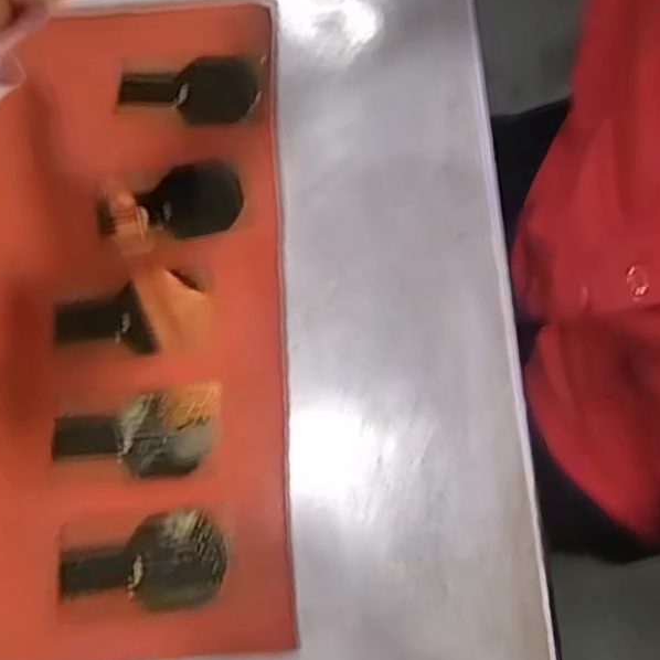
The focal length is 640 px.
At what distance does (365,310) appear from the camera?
36.0 cm

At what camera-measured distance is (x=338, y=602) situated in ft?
1.000

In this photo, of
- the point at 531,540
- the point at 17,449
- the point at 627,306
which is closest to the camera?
the point at 627,306

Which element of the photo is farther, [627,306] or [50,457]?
[50,457]

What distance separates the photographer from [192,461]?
331 millimetres

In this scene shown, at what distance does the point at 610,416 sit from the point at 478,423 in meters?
0.099

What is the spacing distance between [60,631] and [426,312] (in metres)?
0.244

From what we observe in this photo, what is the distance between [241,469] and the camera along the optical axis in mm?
331

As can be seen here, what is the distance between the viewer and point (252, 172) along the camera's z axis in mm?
395

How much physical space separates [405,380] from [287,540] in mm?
104

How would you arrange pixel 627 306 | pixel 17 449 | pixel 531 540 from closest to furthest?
pixel 627 306
pixel 531 540
pixel 17 449

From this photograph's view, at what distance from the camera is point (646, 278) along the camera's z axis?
254 mm

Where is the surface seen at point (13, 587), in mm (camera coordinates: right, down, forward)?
(-156, 128, 321)

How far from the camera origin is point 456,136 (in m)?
0.393

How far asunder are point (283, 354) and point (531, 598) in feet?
0.591

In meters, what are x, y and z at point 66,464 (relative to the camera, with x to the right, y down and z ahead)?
(-0.134, 0.069, 0.337)

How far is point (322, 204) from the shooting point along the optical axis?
389 millimetres

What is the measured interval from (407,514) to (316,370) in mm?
91

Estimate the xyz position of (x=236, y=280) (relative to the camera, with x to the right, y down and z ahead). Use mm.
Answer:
(-51, -26, 369)

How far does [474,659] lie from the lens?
28.8 centimetres

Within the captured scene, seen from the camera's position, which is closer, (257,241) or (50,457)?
(50,457)

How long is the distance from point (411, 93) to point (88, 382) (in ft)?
0.837
